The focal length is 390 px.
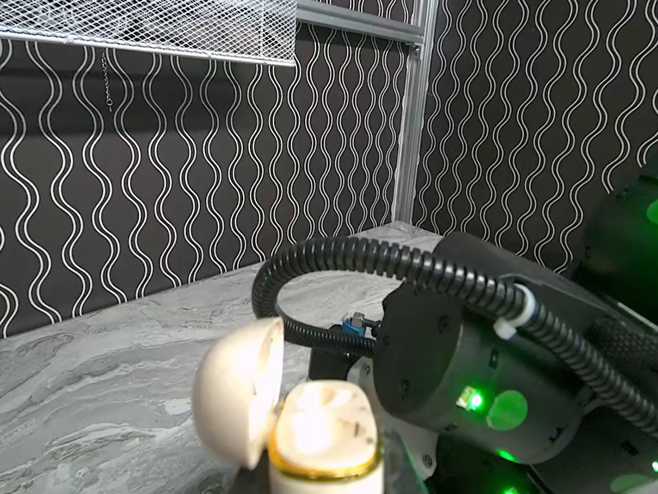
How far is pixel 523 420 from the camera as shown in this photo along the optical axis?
0.13 meters

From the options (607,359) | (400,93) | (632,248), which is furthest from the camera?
(400,93)

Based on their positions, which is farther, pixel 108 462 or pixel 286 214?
pixel 286 214

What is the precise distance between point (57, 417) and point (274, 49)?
44.0 centimetres

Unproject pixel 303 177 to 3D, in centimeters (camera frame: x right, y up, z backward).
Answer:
(-5.0, 12.9, -76.3)

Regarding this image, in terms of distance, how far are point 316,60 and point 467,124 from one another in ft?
1.16

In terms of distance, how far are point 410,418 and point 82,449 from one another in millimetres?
329

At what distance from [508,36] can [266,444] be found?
0.86 metres

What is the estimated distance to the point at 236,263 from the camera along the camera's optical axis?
707 mm

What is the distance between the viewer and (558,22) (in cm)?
66.9

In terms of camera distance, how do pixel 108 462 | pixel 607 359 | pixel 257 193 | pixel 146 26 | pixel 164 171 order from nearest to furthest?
pixel 607 359, pixel 108 462, pixel 146 26, pixel 164 171, pixel 257 193

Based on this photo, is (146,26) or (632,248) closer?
(632,248)

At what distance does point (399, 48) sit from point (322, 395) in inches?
35.49

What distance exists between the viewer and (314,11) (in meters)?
0.64

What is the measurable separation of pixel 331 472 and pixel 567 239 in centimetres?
80.0

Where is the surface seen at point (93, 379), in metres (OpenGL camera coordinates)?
(-0.244, -0.127, -0.411)

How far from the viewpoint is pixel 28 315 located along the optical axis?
0.51 metres

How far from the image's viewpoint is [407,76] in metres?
0.89

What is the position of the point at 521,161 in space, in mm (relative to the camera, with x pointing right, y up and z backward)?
(382, 161, -765)

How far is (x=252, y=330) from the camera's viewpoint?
86 millimetres

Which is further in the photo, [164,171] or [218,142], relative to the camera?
[218,142]

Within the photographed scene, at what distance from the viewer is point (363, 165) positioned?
87.1 cm

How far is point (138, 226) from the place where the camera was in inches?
22.64
